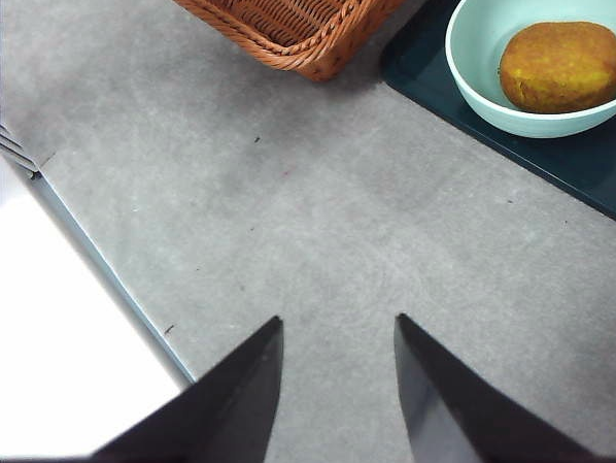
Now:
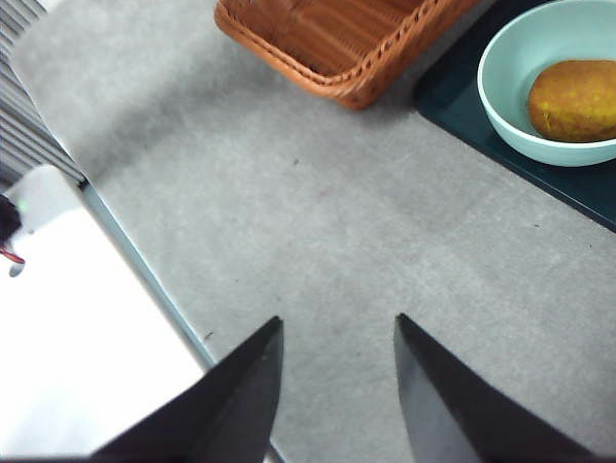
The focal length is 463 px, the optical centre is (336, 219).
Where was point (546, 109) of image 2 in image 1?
[519, 77]
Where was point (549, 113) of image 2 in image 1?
[522, 81]
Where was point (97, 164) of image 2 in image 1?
[44, 148]
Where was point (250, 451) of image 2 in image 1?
on the gripper
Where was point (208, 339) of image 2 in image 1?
[169, 333]
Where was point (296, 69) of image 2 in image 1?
[252, 38]
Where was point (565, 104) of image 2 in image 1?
[538, 71]
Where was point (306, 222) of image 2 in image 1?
[269, 204]
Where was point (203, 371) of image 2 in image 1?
[165, 367]
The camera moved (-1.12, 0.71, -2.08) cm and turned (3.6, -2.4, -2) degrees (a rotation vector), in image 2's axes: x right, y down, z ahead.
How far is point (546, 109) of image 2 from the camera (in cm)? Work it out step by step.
In image 1: (519, 77)
Lens distortion: small
Without the rotation = (519, 77) rotated by (-3.6, 2.4, 2) degrees = (543, 113)
Parallax in y = 113 - 109 = 4 px, too small to triangulate
Estimated depth: about 30.2 cm
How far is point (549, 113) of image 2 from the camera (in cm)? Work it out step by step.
In image 1: (522, 81)
Lens distortion: small
Without the rotation = (522, 81) rotated by (-3.6, 2.4, 2) degrees = (546, 117)
Parallax in y = 117 - 113 = 4 px, too small to triangulate
Estimated depth: about 30.1 cm
